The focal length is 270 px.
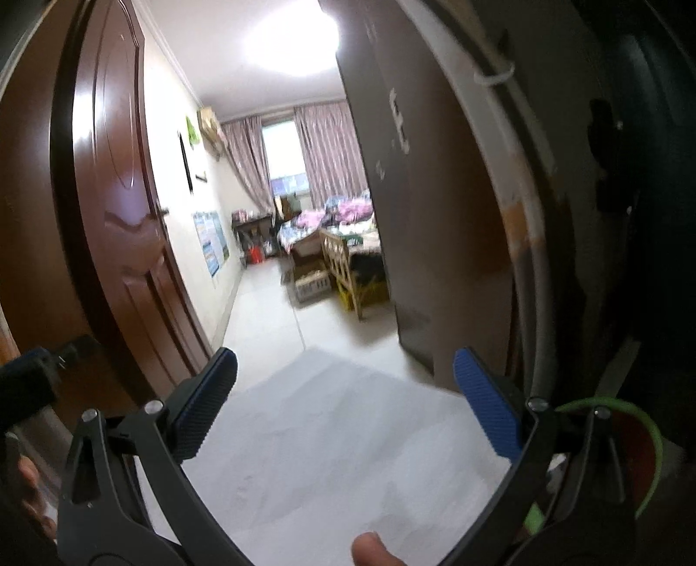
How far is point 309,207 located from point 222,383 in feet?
14.602

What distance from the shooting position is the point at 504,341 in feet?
1.247

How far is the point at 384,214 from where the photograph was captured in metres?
1.018

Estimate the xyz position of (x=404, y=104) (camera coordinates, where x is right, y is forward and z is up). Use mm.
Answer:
(113, 430, 322)

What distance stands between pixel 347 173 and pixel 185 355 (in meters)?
4.107

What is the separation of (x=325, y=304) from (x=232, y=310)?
964 millimetres

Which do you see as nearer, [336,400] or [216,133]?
[336,400]

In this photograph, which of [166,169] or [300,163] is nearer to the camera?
[166,169]

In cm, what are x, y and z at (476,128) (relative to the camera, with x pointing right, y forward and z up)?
(15.5, 25.6, 17.1)

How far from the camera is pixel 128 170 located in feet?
2.195

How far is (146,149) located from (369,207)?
6.632 feet

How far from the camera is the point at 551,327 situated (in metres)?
0.284

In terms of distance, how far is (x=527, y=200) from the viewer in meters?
0.247

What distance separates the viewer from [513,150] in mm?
232

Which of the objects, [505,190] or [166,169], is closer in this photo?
[505,190]

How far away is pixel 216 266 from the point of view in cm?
229.6

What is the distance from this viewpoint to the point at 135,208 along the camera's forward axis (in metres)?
0.711

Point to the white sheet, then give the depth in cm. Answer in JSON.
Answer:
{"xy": [330, 443], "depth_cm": 36.1}
